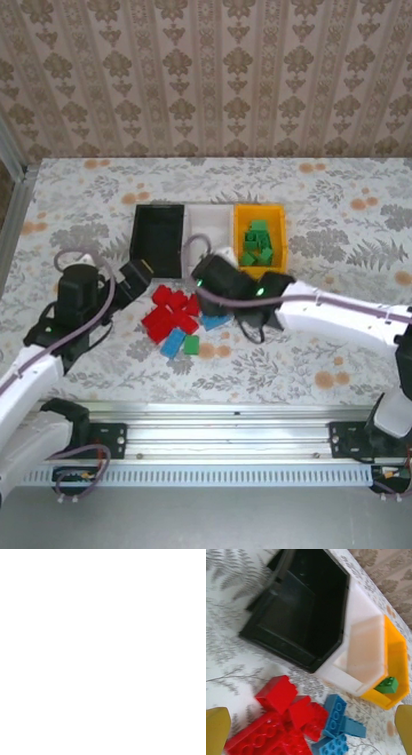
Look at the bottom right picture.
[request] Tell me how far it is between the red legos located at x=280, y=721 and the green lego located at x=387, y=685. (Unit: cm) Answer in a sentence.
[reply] The vector from the red legos located at x=280, y=721 to the green lego located at x=387, y=685 has a length of 24.4 cm.
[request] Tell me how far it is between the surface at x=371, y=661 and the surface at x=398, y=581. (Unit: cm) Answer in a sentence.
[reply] The vector from the surface at x=371, y=661 to the surface at x=398, y=581 has a length of 40.2 cm.
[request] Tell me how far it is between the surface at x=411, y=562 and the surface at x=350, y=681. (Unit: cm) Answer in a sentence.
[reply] The vector from the surface at x=411, y=562 to the surface at x=350, y=681 has a length of 45.2 cm.
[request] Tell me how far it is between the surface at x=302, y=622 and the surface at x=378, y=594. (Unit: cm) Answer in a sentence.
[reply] The vector from the surface at x=302, y=622 to the surface at x=378, y=594 has a length of 40.3 cm.
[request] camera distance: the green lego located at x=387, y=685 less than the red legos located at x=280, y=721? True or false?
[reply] False.
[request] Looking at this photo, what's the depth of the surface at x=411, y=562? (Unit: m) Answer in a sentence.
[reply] The surface at x=411, y=562 sits 0.499 m from the camera.
